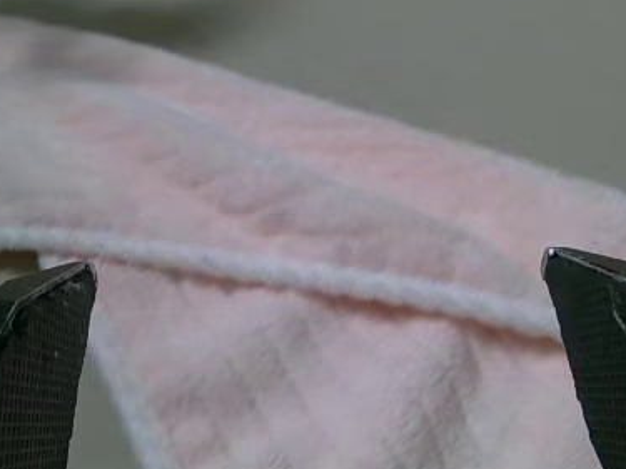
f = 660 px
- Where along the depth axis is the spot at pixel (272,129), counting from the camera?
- roughly 271 millimetres
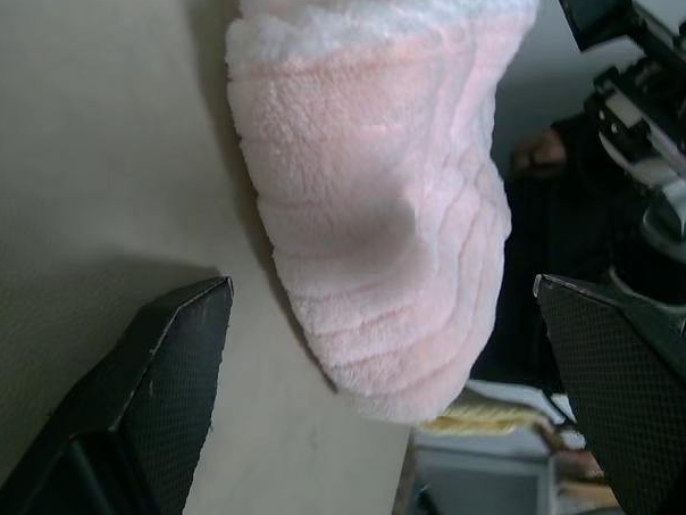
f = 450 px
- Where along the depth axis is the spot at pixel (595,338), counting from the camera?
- roughly 80 millimetres
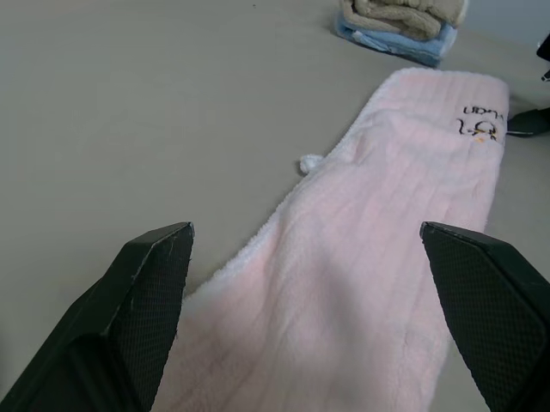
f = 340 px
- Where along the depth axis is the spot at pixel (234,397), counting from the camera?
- roughly 130 millimetres
